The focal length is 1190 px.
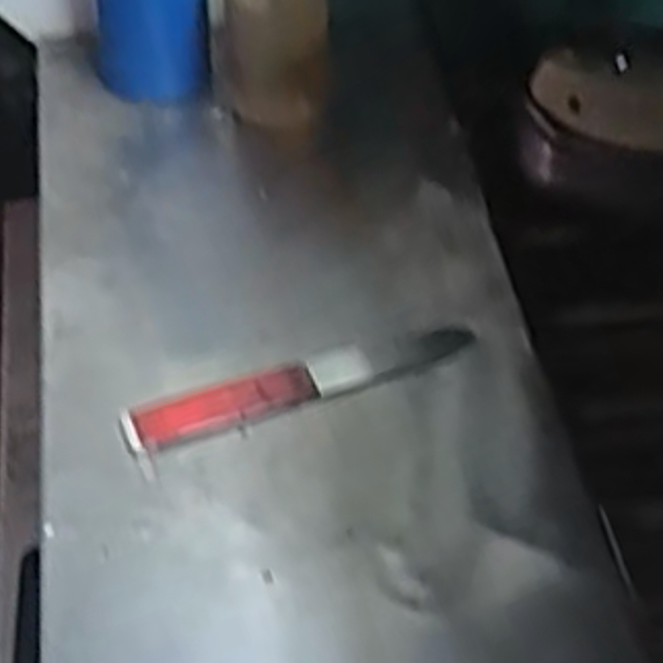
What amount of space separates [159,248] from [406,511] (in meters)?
0.207

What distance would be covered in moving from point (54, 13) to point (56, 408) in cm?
28.4

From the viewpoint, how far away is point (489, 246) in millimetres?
594

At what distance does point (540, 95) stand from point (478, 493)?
0.810ft

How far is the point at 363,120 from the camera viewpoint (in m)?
0.704

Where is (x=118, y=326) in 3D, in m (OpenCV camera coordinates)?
(-0.104, -0.002, 0.583)

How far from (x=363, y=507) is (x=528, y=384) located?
0.361 feet

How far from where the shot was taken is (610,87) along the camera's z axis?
0.639 m

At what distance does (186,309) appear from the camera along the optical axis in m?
0.585

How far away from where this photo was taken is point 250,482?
50.9cm

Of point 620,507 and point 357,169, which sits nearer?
point 620,507

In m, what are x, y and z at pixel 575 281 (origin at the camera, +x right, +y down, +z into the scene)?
(0.128, -0.025, 0.642)

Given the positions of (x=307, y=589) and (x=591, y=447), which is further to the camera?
(x=591, y=447)

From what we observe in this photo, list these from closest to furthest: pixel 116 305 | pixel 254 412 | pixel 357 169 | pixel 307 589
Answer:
1. pixel 307 589
2. pixel 254 412
3. pixel 116 305
4. pixel 357 169

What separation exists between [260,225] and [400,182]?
0.262 ft

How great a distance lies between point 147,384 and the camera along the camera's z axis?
0.552 metres

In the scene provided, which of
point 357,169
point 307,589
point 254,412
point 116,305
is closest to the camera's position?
point 307,589

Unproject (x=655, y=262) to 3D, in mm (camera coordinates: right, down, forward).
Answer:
(169, -35, 641)

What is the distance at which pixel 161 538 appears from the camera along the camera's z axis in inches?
19.41

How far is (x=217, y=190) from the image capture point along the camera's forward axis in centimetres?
65.4

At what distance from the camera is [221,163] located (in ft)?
2.208

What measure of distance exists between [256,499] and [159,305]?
13.2 centimetres

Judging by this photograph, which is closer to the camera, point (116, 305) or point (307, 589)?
point (307, 589)
